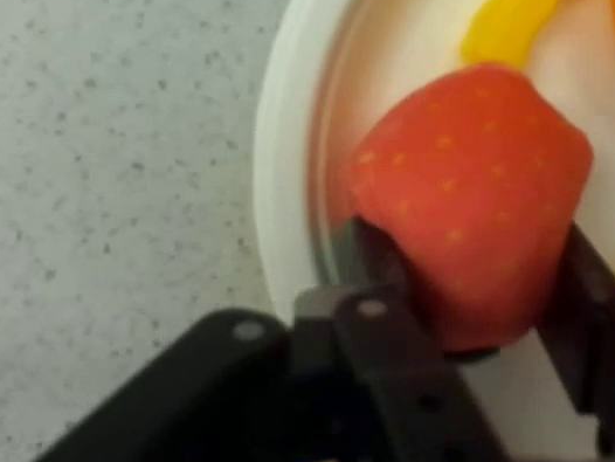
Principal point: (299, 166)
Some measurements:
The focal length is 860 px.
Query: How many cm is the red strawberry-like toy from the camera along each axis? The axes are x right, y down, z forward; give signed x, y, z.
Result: (2.9, 0.1, 14.8)
